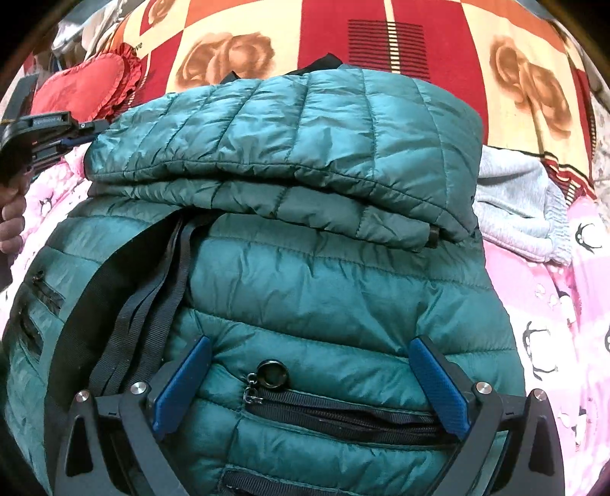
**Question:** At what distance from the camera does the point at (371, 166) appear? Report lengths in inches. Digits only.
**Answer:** 4.4

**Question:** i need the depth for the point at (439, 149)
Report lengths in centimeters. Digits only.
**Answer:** 11.2

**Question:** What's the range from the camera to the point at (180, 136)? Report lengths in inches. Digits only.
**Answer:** 5.1

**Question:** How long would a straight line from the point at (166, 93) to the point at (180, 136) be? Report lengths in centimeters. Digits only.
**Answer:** 36.8

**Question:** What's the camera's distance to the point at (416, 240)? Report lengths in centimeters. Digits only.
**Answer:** 12.2

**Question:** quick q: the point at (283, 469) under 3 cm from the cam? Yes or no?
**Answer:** No

